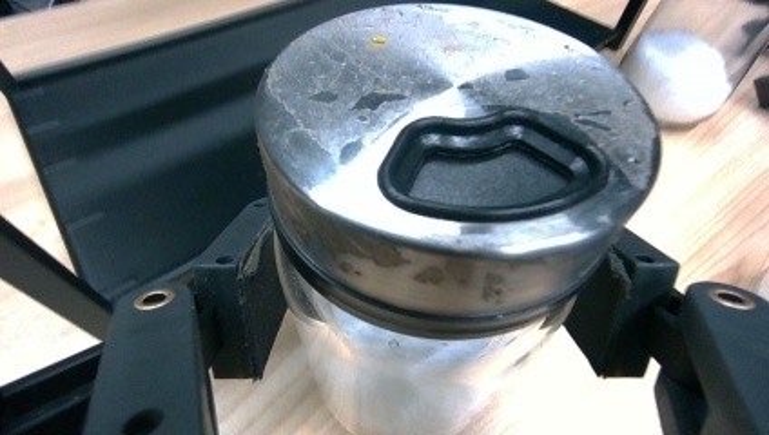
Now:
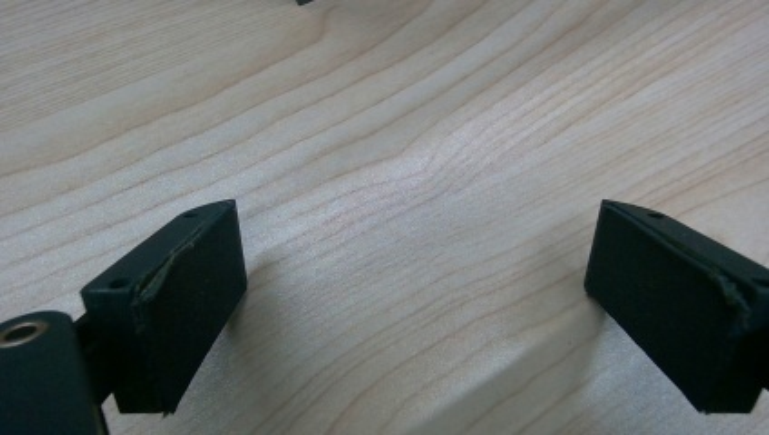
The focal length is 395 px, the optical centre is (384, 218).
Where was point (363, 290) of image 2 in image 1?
out of view
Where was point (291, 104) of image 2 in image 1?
hidden
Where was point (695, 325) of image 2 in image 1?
on the gripper
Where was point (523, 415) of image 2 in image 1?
out of view
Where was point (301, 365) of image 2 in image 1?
out of view
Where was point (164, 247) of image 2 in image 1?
on the gripper
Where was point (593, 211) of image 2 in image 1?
out of view
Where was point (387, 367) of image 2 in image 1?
out of view
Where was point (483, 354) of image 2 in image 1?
out of view
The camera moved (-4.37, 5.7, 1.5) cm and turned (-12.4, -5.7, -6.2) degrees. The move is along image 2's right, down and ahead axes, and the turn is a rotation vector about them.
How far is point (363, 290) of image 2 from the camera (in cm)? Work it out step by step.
Match in image 1: out of view, so can't triangulate
Depth ≈ 12.9 cm
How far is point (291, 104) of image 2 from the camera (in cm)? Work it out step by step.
Match in image 1: hidden, so can't triangulate
Depth ≈ 16.2 cm
